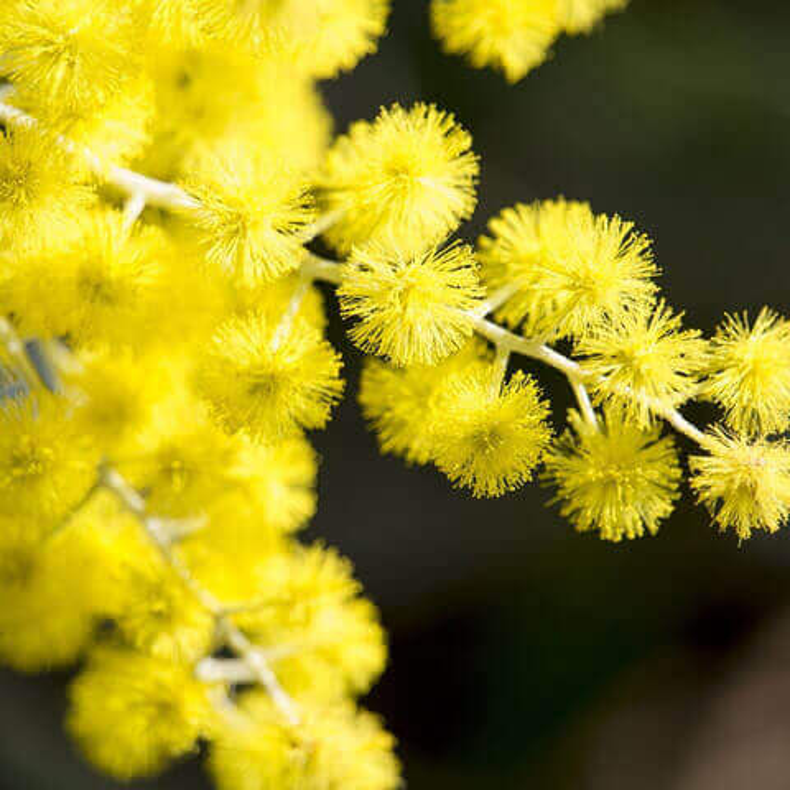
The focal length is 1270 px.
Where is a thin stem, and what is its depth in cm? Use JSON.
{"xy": [199, 593], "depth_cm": 7.6}
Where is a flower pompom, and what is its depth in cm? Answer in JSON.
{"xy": [565, 267], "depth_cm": 6.3}
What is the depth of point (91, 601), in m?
0.08
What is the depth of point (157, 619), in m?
0.07
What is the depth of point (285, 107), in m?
0.08
